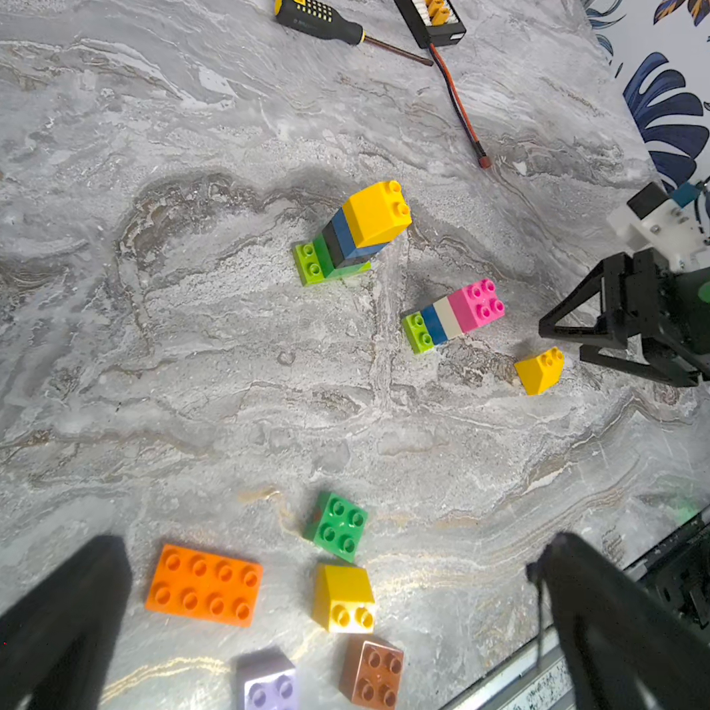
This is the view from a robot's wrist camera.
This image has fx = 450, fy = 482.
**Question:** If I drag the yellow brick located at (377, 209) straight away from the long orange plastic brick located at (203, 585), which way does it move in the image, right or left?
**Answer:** Right

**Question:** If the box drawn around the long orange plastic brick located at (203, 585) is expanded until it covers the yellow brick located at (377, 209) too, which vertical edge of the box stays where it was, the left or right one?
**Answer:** Left

